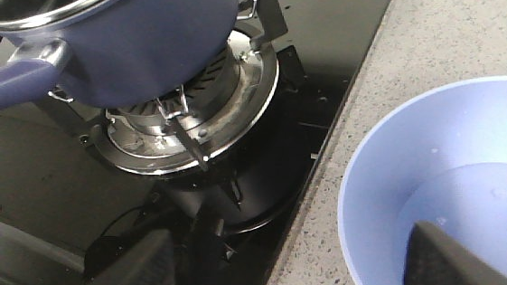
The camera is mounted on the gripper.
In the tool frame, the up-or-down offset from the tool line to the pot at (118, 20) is 0.04m up.
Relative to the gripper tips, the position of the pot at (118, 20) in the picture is higher.
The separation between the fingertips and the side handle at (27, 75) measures 0.21m.
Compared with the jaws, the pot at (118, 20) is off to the left.
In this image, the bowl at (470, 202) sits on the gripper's right.
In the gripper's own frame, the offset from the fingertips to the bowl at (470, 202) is 0.11m right, 0.06m down and 0.13m forward.
